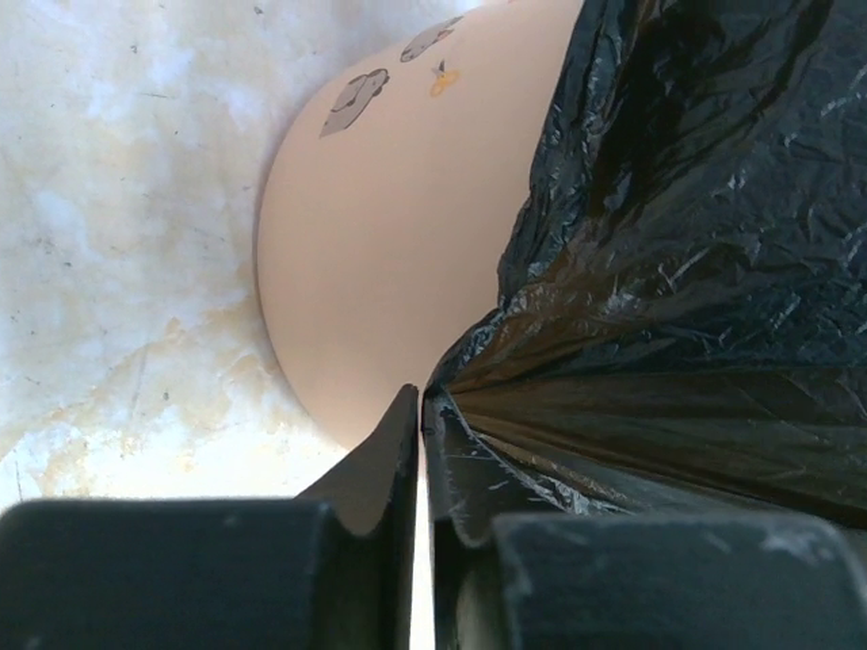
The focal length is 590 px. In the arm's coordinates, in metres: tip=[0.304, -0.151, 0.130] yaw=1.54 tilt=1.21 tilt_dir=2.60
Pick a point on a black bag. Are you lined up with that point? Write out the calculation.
Black bag: pixel (726, 352)
Going straight down, the gripper lands at: (422, 401)
Error right in the picture ≈ 0.015 m
Error up in the picture ≈ 0.011 m
Picture right, in the arm's axes = (cos(yaw), sin(yaw)) = (cos(1.54), sin(1.54)) = (0.031, 1.000)
Picture up, in the arm's axes = (-sin(yaw), cos(yaw)) = (-1.000, 0.031)
Move = error right × picture right + error up × picture up = 0.015 × (0.031, 1.000) + 0.011 × (-1.000, 0.031) = (-0.011, 0.015) m
New position = tip + move = (0.304, -0.151) + (-0.011, 0.015) = (0.293, -0.136) m
Length of the move = √((-0.011)² + 0.015²) = 0.019 m
Lined up (within 0.02 m)? 0.019 < 0.02, so yes
